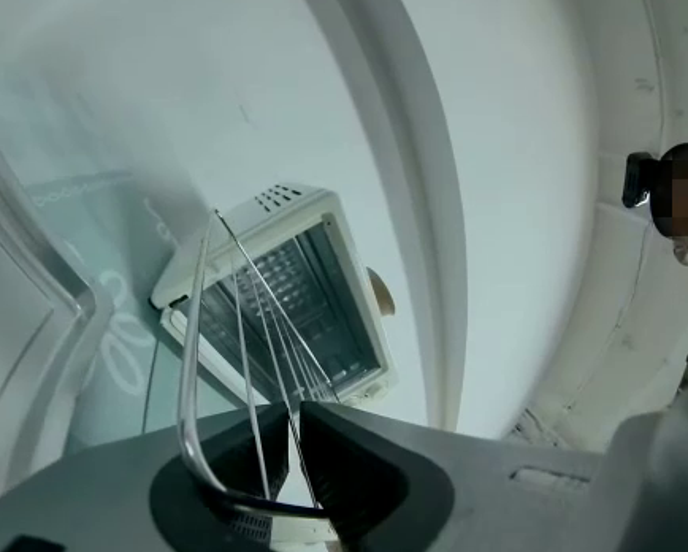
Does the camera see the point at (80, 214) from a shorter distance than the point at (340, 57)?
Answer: Yes.
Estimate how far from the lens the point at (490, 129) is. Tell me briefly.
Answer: The point at (490, 129) sits about 61 centimetres away.
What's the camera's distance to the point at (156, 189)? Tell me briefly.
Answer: Somewhere near 43 centimetres.
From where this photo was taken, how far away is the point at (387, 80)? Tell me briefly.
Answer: The point at (387, 80) sits about 57 centimetres away.
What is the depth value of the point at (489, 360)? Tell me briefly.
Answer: It's about 121 centimetres away.
